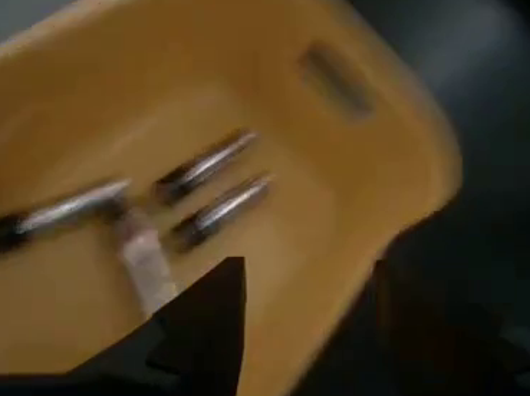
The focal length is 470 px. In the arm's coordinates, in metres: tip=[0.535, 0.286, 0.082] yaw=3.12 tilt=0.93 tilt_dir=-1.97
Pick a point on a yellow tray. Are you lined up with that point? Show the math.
Yellow tray: pixel (89, 122)
Where the gripper would land if it went straight down: (211, 332)
Gap right in the picture ≈ -0.053 m
Gap up in the picture ≈ 0.061 m
Picture right, in the arm's axes = (cos(yaw), sin(yaw)) = (cos(3.12), sin(3.12)) = (-1.000, 0.022)
Picture up, in the arm's axes = (-sin(yaw), cos(yaw)) = (-0.022, -1.000)
Move = gap right × picture right + gap up × picture up = -0.053 × (-1.000, 0.022) + 0.061 × (-0.022, -1.000) = (0.052, -0.062) m
New position = tip + move = (0.535, 0.286) + (0.052, -0.062) = (0.587, 0.224) m
Distance to move = √(0.052² + (-0.062)²) = 0.081 m
Lined up (within 0.02 m)? 0.081 ≥ 0.02, so no
